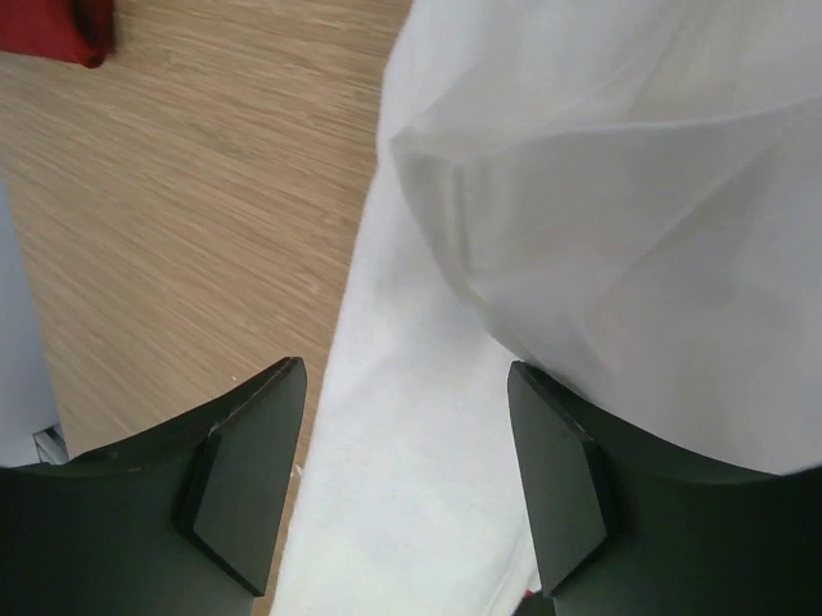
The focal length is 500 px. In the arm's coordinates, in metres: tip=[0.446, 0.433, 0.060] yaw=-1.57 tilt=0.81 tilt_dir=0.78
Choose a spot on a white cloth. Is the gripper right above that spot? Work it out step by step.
White cloth: pixel (409, 525)
Going straight down, the gripper lands at: (461, 334)
Error right in the picture: about -0.027 m
Error up in the picture: about -0.103 m
Picture right, in the arm's axes = (cos(yaw), sin(yaw)) = (cos(-1.57), sin(-1.57)) = (0.001, -1.000)
Picture up, in the arm's axes = (-sin(yaw), cos(yaw)) = (1.000, 0.001)
Move = error right * picture right + error up * picture up = -0.027 * (0.001, -1.000) + (-0.103) * (1.000, 0.001) = (-0.103, 0.027) m
New position = tip + move = (0.446, 0.433) + (-0.103, 0.027) = (0.343, 0.460) m
Distance to move = sqrt((-0.103)^2 + 0.027^2) = 0.106 m
Lined up (within 0.02 m)? 0.106 >= 0.02, so no
